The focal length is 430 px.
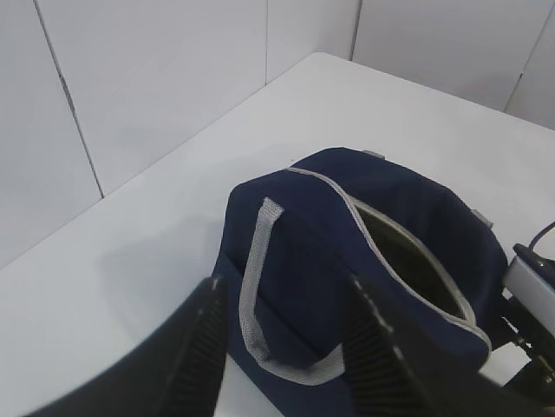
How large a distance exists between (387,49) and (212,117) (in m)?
0.535

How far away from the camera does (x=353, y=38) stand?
43.19 inches

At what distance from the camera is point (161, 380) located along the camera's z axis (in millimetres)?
70

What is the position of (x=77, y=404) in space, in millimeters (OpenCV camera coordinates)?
(-29, 31, 63)

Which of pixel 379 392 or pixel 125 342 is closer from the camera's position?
pixel 379 392

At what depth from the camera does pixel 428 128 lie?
787 mm

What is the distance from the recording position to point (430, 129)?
0.783m

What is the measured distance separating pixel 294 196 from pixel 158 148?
0.414m

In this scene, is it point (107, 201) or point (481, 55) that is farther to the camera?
point (481, 55)

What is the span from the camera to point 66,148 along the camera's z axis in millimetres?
529

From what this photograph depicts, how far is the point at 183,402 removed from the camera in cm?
7.2

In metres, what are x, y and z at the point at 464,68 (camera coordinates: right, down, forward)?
(0.420, -0.285, 0.970)

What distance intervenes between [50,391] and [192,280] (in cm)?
18.1

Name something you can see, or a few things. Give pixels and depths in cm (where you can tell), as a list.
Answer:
- navy lunch bag (348, 234)
- white table (156, 225): 58.7 cm

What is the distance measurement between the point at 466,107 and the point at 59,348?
2.596ft

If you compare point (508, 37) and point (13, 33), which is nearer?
point (13, 33)

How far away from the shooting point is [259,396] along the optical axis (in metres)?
0.433

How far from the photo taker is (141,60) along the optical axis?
1.852ft
